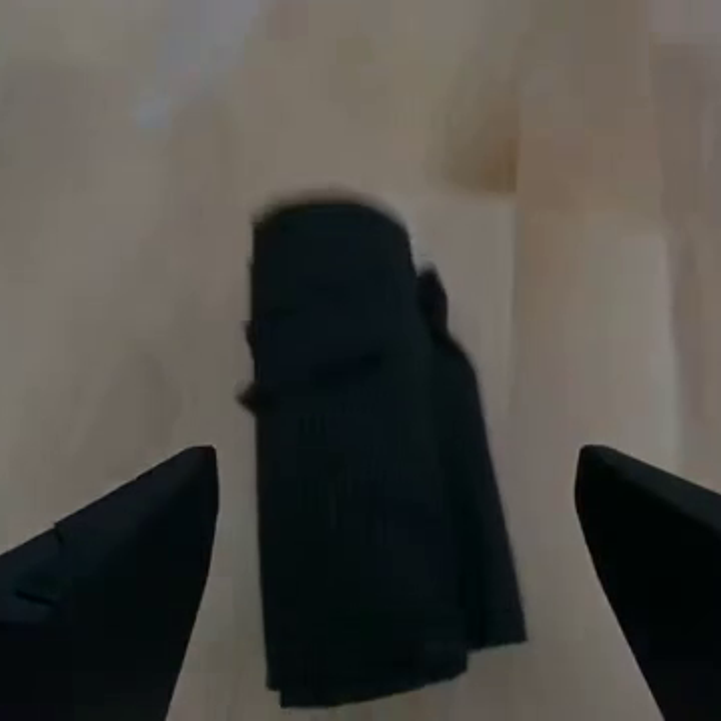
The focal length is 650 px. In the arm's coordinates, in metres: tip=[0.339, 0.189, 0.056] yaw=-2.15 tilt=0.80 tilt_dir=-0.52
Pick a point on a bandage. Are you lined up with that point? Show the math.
Bandage: at (369, 441)
Going straight down, the gripper lands at: (394, 498)
Error right in the picture ~ -0.005 m
Error up in the picture ~ 0.011 m
Picture right, in the arm's axes = (cos(yaw), sin(yaw)) = (cos(-2.15), sin(-2.15)) = (-0.547, -0.837)
Picture up, in the arm's axes = (-sin(yaw), cos(yaw)) = (0.837, -0.547)
Move = error right * picture right + error up * picture up = -0.005 * (-0.547, -0.837) + 0.011 * (0.837, -0.547) = (0.012, -0.002) m
New position = tip + move = (0.339, 0.189) + (0.012, -0.002) = (0.351, 0.187) m
Length of the move = sqrt(0.012**2 + (-0.002)**2) = 0.012 m
Lined up (within 0.02 m)? 0.012 < 0.02, so yes
